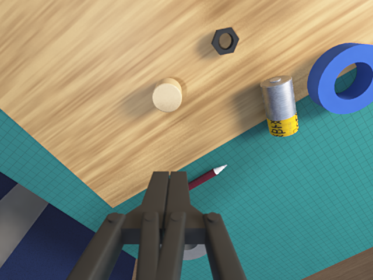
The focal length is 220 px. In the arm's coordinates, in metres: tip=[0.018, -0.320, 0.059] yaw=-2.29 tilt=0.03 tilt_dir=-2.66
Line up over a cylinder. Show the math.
Cylinder: pixel (167, 95)
Where the gripper would land: (174, 114)
Offset right in the image ≈ -0.004 m
Offset up in the image ≈ 0.026 m
Image right, in the arm's axes = (cos(yaw), sin(yaw)) = (cos(-2.29), sin(-2.29)) = (-0.659, -0.752)
Image up, in the arm's axes = (-sin(yaw), cos(yaw)) = (0.752, -0.659)
Move = offset right * image right + offset up * image up = -0.004 * (-0.659, -0.752) + 0.026 * (0.752, -0.659) = (0.022, -0.014) m
Target = tip + move = (0.018, -0.320) + (0.022, -0.014) = (0.040, -0.334) m
Length of the move = sqrt(0.022^2 + (-0.014)^2) = 0.026 m
Lined up before moving (within 0.02 m)? 0.026 >= 0.02, so no
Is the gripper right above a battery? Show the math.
Battery: pixel (279, 105)
Where the gripper would land: (174, 114)
Offset right in the image ≈ 0.092 m
Offset up in the image ≈ 0.017 m
Image right, in the arm's axes = (cos(yaw), sin(yaw)) = (cos(-2.29), sin(-2.29)) = (-0.659, -0.752)
Image up, in the arm's axes = (-sin(yaw), cos(yaw)) = (0.752, -0.659)
Move = offset right * image right + offset up * image up = 0.092 * (-0.659, -0.752) + 0.017 * (0.752, -0.659) = (-0.048, -0.080) m
Target = tip + move = (0.018, -0.320) + (-0.048, -0.080) = (-0.030, -0.400) m
Length of the move = sqrt((-0.048)^2 + (-0.080)^2) = 0.093 m
Lined up (within 0.02 m)? 0.093 >= 0.02, so no
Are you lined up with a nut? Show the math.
Nut: pixel (232, 42)
Where the gripper would land: (174, 114)
Offset right in the image ≈ 0.050 m
Offset up in the image ≈ 0.065 m
Image right, in the arm's axes = (cos(yaw), sin(yaw)) = (cos(-2.29), sin(-2.29)) = (-0.659, -0.752)
Image up, in the arm's axes = (-sin(yaw), cos(yaw)) = (0.752, -0.659)
Move = offset right * image right + offset up * image up = 0.050 * (-0.659, -0.752) + 0.065 * (0.752, -0.659) = (0.016, -0.080) m
Target = tip + move = (0.018, -0.320) + (0.016, -0.080) = (0.034, -0.400) m
Length of the move = sqrt(0.016^2 + (-0.080)^2) = 0.082 m
Lined up (within 0.02 m)? 0.082 >= 0.02, so no
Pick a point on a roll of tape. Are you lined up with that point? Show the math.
Roll of tape: pixel (330, 71)
Where the gripper would land: (174, 114)
Offset right in the image ≈ 0.132 m
Offset up in the image ≈ 0.044 m
Image right, in the arm's axes = (cos(yaw), sin(yaw)) = (cos(-2.29), sin(-2.29)) = (-0.659, -0.752)
Image up, in the arm's axes = (-sin(yaw), cos(yaw)) = (0.752, -0.659)
Move = offset right * image right + offset up * image up = 0.132 * (-0.659, -0.752) + 0.044 * (0.752, -0.659) = (-0.054, -0.128) m
Target = tip + move = (0.018, -0.320) + (-0.054, -0.128) = (-0.036, -0.448) m
Length of the move = sqrt((-0.054)^2 + (-0.128)^2) = 0.139 m
Lined up (within 0.02 m)? 0.139 >= 0.02, so no
